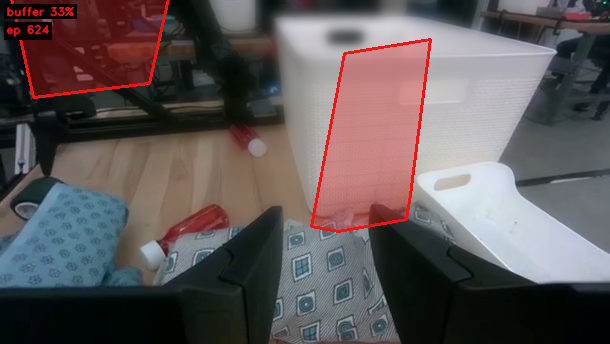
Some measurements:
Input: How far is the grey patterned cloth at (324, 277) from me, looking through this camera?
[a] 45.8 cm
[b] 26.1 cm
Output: [b]
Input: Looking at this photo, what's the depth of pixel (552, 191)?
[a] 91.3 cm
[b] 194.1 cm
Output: [b]
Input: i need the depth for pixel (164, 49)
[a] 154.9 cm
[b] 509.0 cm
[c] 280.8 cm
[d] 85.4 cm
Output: [a]
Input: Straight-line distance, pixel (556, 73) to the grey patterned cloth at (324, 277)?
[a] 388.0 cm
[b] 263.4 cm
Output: [a]
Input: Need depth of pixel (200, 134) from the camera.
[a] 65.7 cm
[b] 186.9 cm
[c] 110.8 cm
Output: [a]
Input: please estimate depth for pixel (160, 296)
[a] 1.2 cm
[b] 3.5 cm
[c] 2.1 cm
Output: [b]
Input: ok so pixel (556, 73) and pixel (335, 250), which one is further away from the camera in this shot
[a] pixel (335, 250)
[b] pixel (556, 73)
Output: [b]
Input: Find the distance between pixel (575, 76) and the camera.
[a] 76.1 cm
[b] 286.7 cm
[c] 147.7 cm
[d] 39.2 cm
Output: [b]
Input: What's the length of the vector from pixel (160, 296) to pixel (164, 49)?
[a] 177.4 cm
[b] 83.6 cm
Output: [a]
